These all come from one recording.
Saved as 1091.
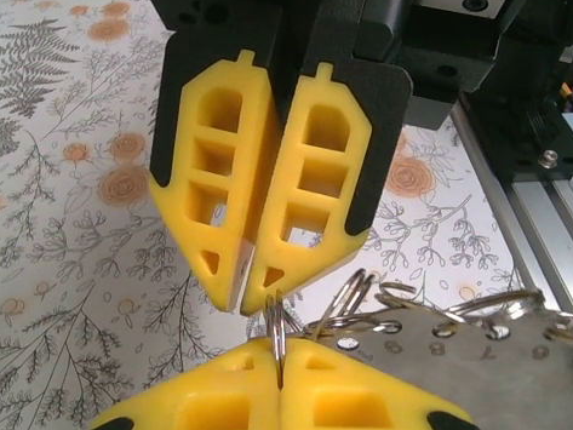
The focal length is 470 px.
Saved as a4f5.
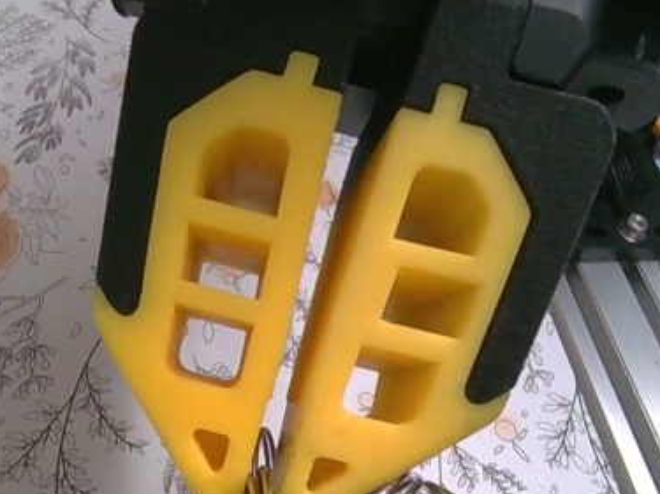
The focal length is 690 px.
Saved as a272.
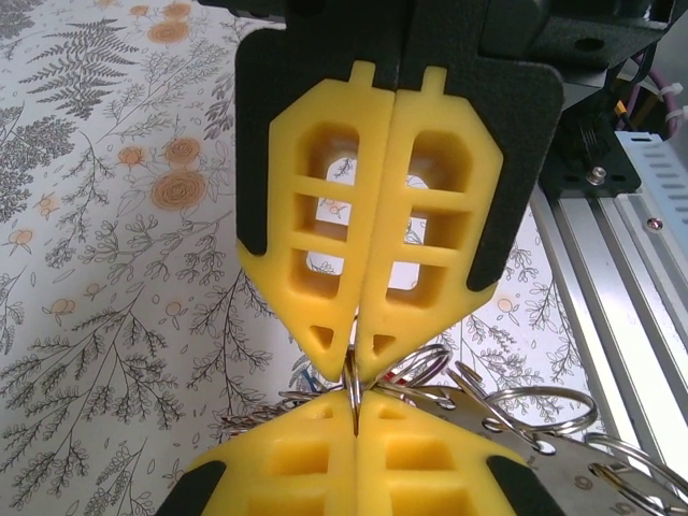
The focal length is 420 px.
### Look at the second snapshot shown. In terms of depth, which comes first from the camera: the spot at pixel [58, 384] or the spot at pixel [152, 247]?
the spot at pixel [152, 247]

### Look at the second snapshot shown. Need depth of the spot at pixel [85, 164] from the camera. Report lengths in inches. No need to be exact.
about 13 in

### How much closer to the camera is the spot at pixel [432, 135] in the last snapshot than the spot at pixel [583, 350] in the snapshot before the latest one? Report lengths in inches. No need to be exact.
9 in

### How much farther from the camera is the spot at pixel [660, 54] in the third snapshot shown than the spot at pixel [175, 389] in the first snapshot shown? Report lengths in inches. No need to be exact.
13 in

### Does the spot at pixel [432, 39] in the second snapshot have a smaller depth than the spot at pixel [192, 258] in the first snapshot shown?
yes

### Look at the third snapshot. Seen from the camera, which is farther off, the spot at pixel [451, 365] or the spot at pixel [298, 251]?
the spot at pixel [451, 365]

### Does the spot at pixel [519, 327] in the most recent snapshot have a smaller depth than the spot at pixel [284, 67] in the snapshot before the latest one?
no

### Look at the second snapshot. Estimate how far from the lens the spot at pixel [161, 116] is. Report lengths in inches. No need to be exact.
about 3 in

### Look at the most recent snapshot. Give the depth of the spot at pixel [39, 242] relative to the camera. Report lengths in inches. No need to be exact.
about 11 in

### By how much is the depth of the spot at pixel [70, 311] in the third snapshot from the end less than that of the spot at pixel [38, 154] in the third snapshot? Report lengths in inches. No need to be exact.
2 in

